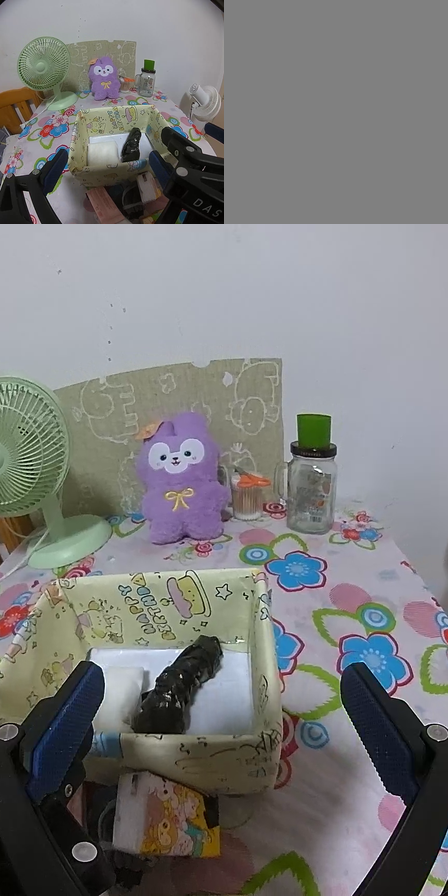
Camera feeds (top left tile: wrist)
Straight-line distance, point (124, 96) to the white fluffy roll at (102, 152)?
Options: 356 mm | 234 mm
356 mm
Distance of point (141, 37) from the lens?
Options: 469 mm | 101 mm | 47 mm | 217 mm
469 mm
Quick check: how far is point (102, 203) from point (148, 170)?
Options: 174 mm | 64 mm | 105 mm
105 mm
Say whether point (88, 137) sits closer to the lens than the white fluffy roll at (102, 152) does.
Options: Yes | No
No
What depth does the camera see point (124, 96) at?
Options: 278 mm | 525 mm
525 mm
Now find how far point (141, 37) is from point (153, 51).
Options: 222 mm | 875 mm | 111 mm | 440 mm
111 mm
